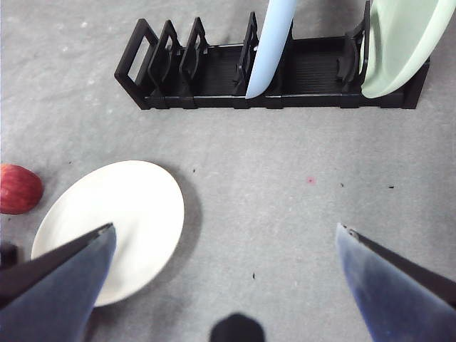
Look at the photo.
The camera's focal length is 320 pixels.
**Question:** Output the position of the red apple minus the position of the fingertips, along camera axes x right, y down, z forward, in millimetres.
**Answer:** [-299, 1, 314]

